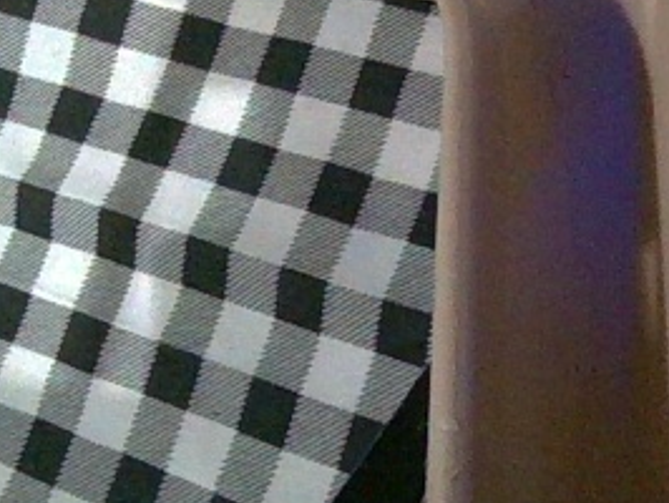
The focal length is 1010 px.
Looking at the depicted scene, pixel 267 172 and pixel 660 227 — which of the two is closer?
pixel 660 227

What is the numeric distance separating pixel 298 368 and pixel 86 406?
0.04 m

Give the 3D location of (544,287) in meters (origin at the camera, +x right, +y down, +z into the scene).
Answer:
(0.019, 0.003, 0.091)

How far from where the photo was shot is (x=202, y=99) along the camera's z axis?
0.20 m

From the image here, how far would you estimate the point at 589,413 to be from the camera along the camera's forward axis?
3.53 inches

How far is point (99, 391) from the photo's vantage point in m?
0.20

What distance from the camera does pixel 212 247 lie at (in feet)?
0.63

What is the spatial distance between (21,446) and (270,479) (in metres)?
0.05

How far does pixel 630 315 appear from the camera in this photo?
0.09m

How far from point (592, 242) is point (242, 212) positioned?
0.10 m

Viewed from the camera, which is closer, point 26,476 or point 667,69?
point 667,69

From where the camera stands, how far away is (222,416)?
18.6cm

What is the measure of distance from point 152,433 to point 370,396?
0.04m

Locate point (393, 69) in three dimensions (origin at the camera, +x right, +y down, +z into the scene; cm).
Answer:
(1.1, -3.4, 18.4)

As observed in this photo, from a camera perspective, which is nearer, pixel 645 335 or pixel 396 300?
pixel 645 335

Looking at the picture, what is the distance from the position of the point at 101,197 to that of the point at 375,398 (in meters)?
0.07

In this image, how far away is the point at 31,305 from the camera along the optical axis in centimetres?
20.7

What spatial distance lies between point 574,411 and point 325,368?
0.09m

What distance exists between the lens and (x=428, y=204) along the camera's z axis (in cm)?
17.7

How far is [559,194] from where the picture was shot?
0.10m

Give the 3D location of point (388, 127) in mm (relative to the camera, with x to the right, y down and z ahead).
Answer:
(10, -23, 182)
